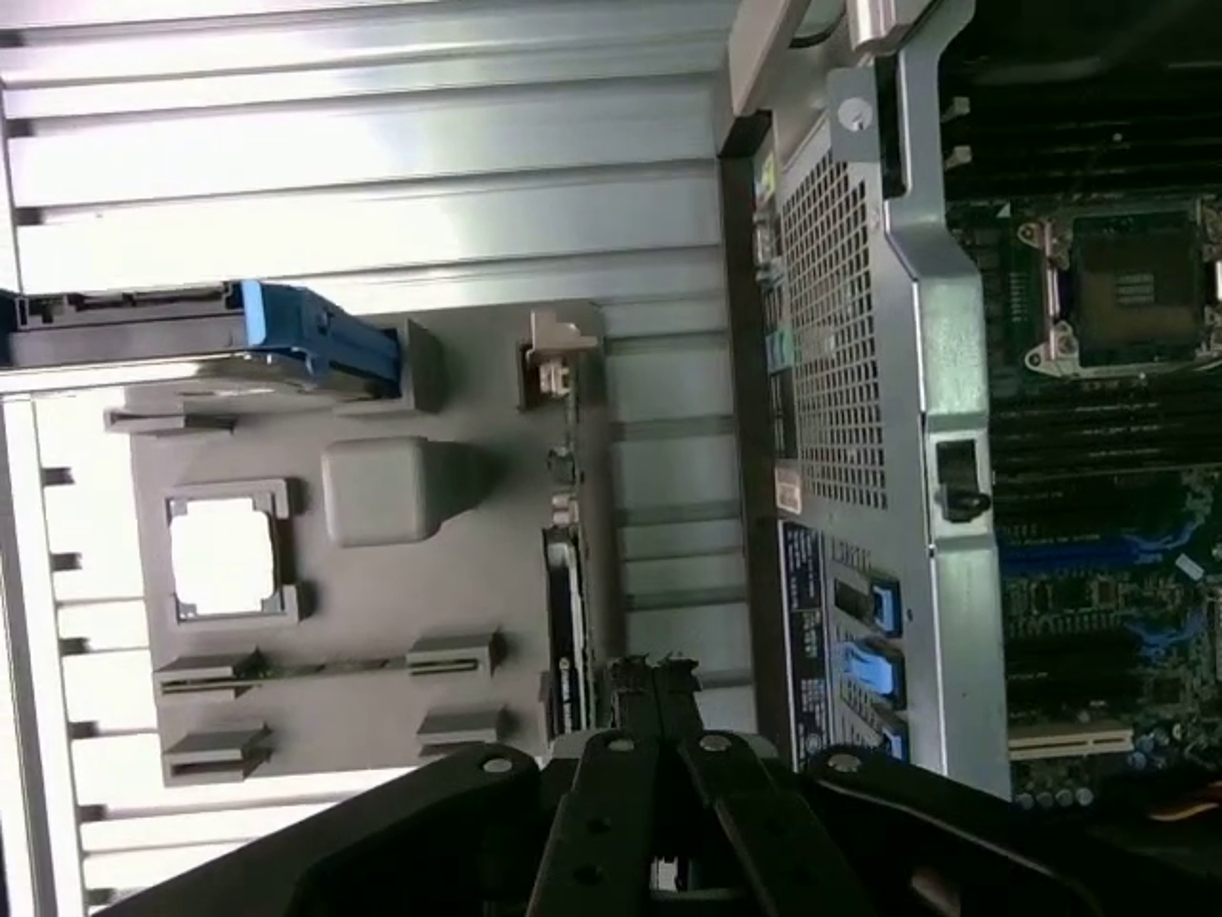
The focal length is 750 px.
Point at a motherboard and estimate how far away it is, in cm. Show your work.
Position in the image: (1100, 287)
Endpoints: (1085, 200), (1101, 800)
Size in the image = √((1101 − 1085)² + (800 − 200)²) = 600 px
Real size ≈ 26.8 cm
Distance from the camera = focal length × real size / size in the image = 750 × 26.8 / 600 = 33.5 cm
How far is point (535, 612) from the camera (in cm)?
34.5
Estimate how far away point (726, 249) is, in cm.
32.8
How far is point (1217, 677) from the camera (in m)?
0.336
